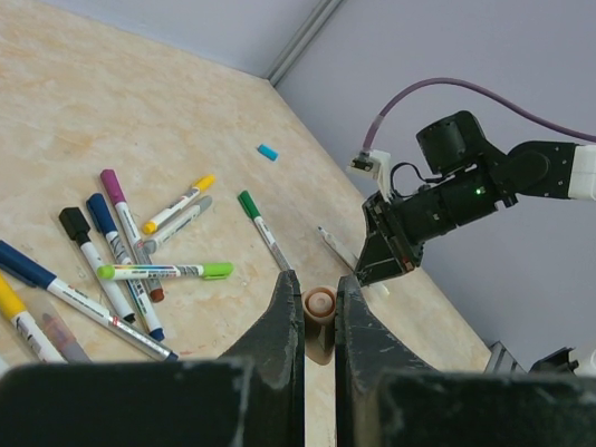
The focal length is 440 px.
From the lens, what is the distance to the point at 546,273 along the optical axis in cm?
74.0

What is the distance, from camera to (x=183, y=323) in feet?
1.17

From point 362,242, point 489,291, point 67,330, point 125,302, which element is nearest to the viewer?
point 67,330

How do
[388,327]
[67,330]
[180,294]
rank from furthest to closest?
[388,327]
[180,294]
[67,330]

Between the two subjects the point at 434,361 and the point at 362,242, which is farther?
the point at 362,242

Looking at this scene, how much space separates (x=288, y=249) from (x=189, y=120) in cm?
22.4

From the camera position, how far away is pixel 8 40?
460 mm

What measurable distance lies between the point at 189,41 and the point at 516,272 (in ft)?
2.34

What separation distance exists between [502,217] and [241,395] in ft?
2.71

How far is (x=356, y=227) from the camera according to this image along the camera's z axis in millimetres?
723

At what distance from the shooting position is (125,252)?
1.164 ft

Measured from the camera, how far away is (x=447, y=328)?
687mm

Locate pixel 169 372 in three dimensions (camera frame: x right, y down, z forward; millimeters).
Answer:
(-10, 12, 35)

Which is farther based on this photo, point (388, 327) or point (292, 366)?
point (388, 327)

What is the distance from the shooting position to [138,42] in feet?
2.15

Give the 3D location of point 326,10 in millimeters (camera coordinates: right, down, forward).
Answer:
(59, -441, 901)

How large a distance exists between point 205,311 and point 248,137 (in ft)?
1.21

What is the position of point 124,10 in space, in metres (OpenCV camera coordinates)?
(-0.256, -0.315, 0.656)

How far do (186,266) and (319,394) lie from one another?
304mm

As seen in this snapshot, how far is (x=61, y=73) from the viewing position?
0.48m

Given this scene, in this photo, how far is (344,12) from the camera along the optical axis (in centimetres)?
89.5

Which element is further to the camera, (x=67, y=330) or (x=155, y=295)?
(x=155, y=295)

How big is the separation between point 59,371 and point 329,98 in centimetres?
93.8
